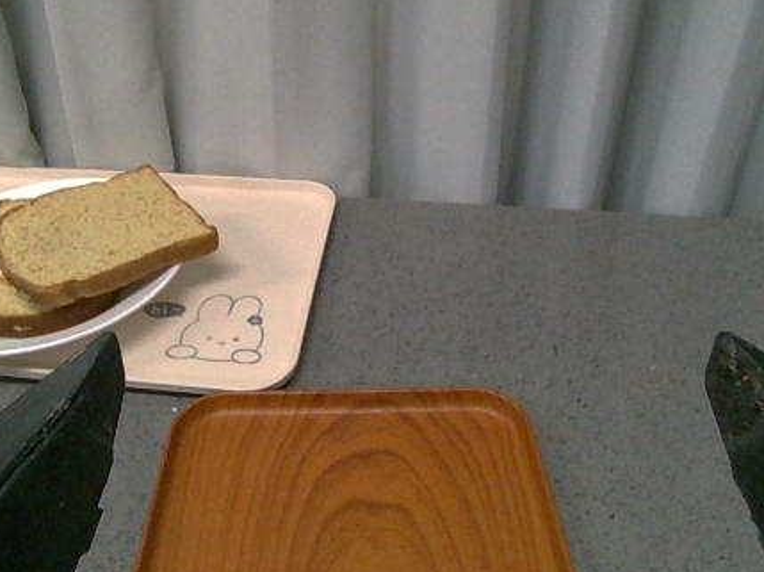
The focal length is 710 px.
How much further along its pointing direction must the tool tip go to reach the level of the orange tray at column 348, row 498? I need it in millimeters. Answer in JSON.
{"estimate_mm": 187}

